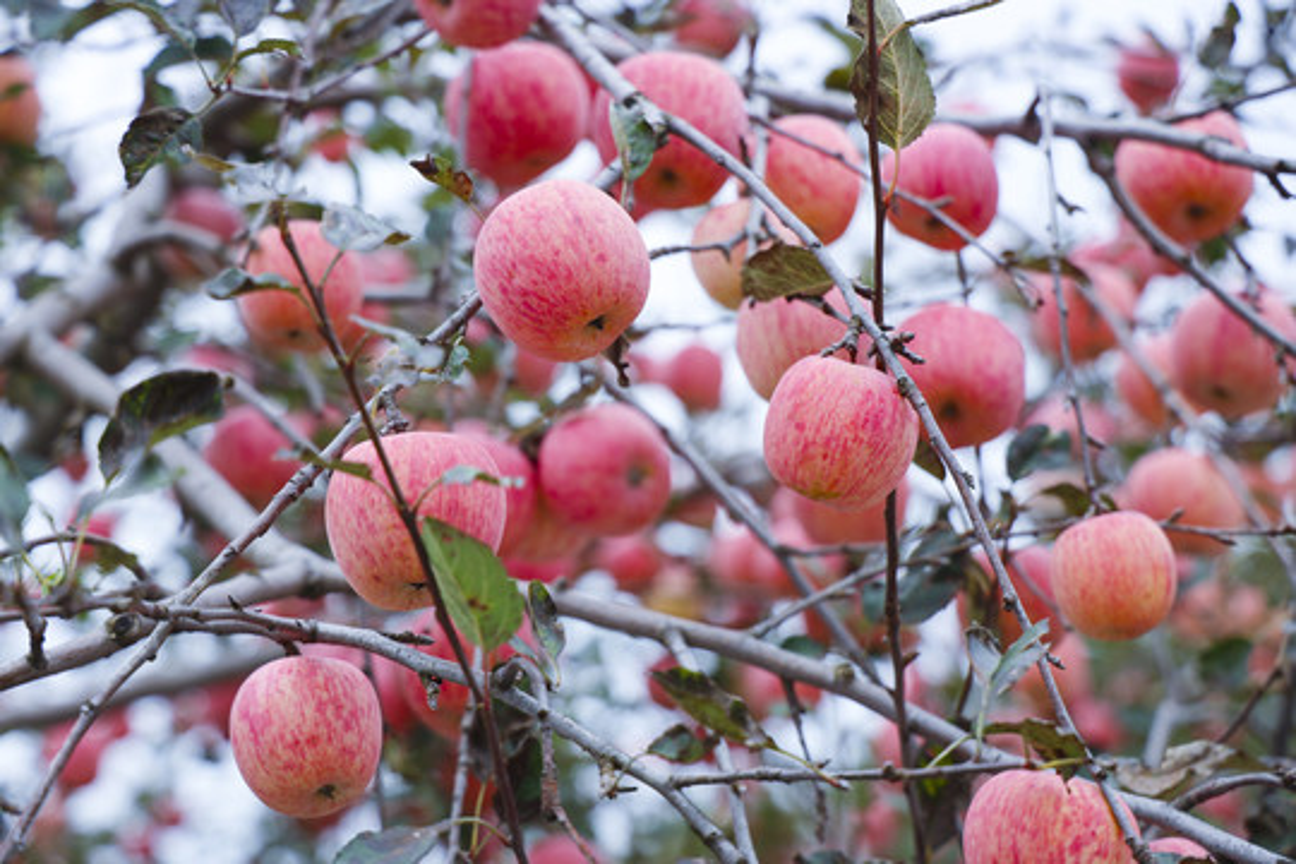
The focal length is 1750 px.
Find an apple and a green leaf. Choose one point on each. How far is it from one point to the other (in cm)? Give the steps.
Apple: pixel (562, 270), depth ≈ 84.1 cm
Green leaf: pixel (474, 584), depth ≈ 77.3 cm
Difference in the image plane ≈ 15.0 cm
Depth difference = 84.1 − 77.3 = 6.8 cm
Distance = √(difference in the image plane² + depth difference²) = √(15.0² + 6.8²) = 16.5 cm
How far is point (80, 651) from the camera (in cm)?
83.1
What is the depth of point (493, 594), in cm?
77.8
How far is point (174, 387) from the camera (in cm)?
83.1
